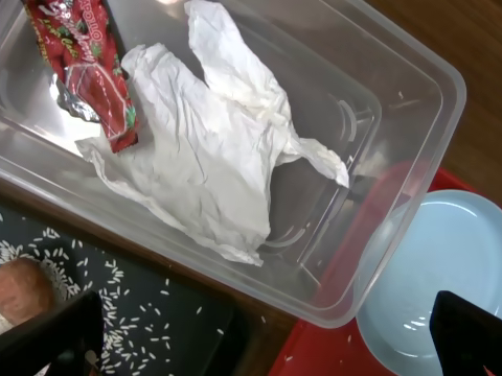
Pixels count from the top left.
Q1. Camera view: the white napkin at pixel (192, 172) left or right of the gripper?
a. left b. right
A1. a

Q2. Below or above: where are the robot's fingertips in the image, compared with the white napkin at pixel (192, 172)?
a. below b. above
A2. a

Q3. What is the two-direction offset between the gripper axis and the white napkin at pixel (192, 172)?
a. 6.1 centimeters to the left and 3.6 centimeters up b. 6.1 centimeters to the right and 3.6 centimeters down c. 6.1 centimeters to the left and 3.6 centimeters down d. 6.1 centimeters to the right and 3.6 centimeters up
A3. c

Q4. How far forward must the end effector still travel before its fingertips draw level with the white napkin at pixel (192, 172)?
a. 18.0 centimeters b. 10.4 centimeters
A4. a

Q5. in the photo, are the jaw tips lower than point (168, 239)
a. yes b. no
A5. a

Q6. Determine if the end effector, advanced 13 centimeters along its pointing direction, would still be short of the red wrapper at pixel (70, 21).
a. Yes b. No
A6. a

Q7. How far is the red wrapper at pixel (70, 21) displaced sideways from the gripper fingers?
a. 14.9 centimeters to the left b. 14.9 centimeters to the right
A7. a

